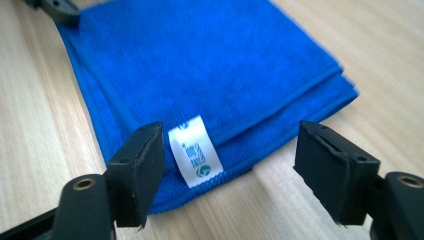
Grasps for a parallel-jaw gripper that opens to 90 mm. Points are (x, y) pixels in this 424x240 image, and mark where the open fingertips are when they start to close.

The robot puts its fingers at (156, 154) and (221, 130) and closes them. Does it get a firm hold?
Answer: Yes

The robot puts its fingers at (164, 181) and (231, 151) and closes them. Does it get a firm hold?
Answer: No

